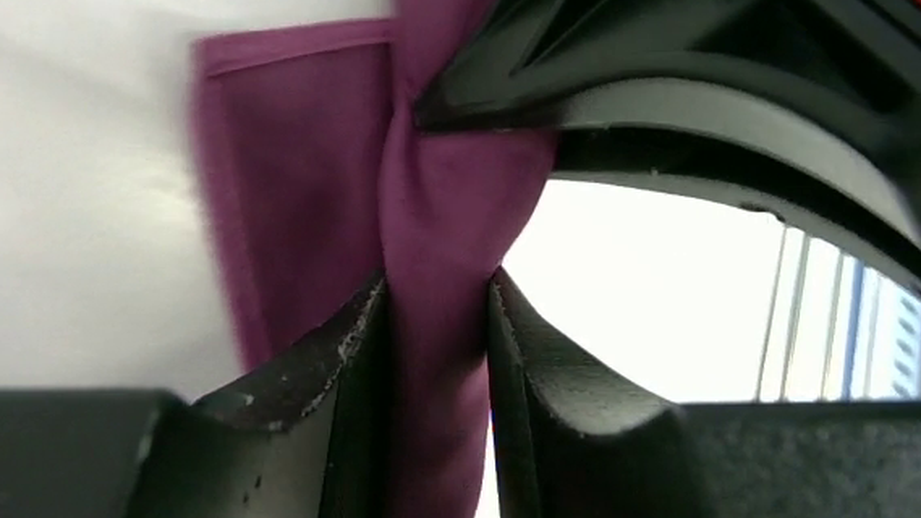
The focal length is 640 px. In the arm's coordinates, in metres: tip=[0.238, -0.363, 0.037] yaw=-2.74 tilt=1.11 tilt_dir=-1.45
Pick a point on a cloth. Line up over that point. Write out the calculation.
Cloth: pixel (327, 191)
Where the gripper would land: (432, 281)
Gap right in the image ≈ -0.018 m
Gap up in the image ≈ 0.024 m
Image right, in the arm's axes = (cos(yaw), sin(yaw)) = (cos(-2.74), sin(-2.74)) = (-0.920, -0.391)
Image up, in the arm's axes = (-sin(yaw), cos(yaw)) = (0.391, -0.920)
Move = gap right * image right + gap up * image up = -0.018 * (-0.920, -0.391) + 0.024 * (0.391, -0.920) = (0.026, -0.015) m
Goal = tip + move = (0.238, -0.363) + (0.026, -0.015) = (0.264, -0.378) m
Distance to move = sqrt(0.026^2 + (-0.015)^2) = 0.030 m
Lined up to begin with (within 0.02 m)? 0.030 >= 0.02, so no
